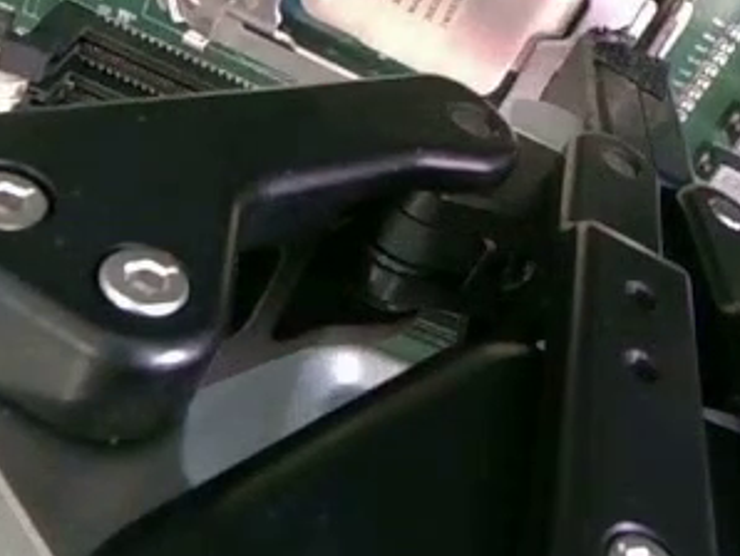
- larger camera distance the spot at x=249, y=544 or the spot at x=649, y=179: the spot at x=649, y=179
- the spot at x=604, y=48 vs the spot at x=535, y=348 nearer: the spot at x=535, y=348
- range to the spot at x=723, y=204: 127 millimetres
- the spot at x=301, y=448 distance to camera: 76 millimetres
